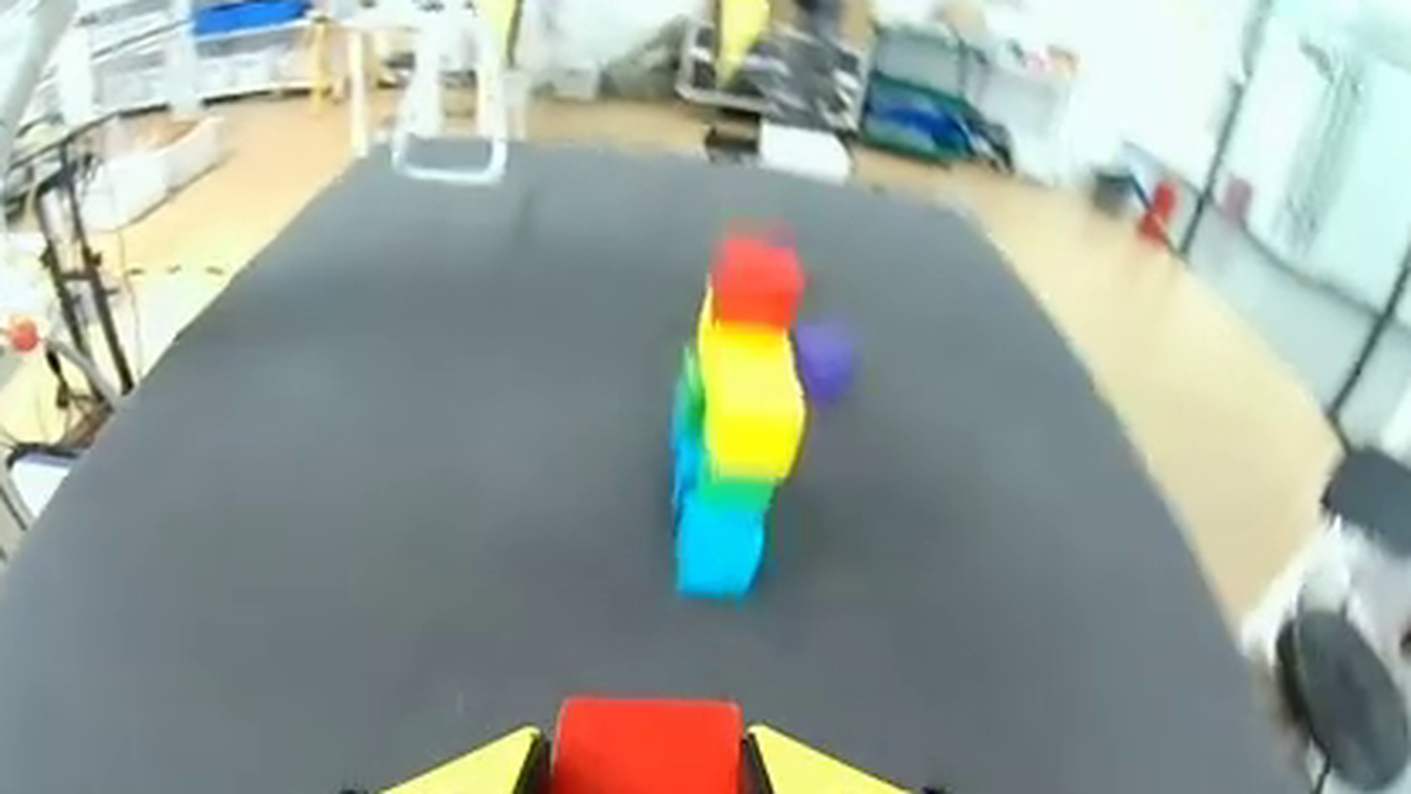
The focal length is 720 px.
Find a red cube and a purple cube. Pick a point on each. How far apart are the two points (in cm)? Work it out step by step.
Red cube: at (757, 282), depth ≈ 27.7 cm
Purple cube: at (825, 353), depth ≈ 40.9 cm
Gap in the image plane ≈ 5.6 cm
Depth gap = 40.9 - 27.7 = 13.2 cm
Straight-line distance = sqrt(gap in the image plane^2 + depth gap^2) = sqrt(5.6^2 + 13.2^2) = 14.3 cm
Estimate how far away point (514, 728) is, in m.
0.246
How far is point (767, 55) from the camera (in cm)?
324.3
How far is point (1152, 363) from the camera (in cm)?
228.5
